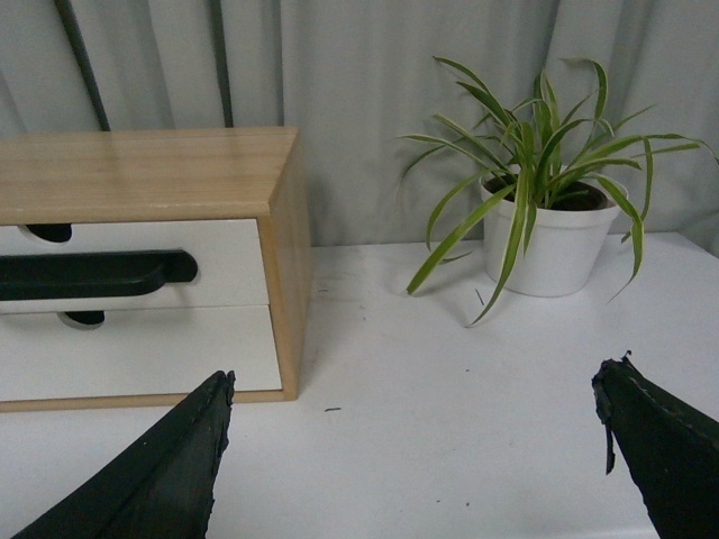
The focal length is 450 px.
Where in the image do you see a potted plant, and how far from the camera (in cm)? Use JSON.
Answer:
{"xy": [539, 215], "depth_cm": 51.9}

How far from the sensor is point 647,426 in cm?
8.4

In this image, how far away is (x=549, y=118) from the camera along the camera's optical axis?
54.3 cm

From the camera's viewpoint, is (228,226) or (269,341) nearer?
(228,226)

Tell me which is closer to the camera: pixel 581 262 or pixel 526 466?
pixel 526 466

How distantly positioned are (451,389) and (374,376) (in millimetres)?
80

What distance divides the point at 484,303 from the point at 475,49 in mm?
323

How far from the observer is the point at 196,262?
1.150 ft

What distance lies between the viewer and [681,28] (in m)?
0.539

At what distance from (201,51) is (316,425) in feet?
1.484

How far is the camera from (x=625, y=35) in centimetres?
55.5

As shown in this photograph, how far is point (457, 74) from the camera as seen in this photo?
579mm

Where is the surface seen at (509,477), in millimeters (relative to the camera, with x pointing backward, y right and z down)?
(-370, 124, 169)

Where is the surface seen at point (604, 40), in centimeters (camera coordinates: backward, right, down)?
(-54.4, 30.1, -28.8)

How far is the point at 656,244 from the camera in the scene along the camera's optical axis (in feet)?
2.334

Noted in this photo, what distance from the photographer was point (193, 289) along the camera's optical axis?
363mm

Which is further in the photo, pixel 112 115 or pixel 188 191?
pixel 112 115

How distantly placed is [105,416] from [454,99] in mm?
553
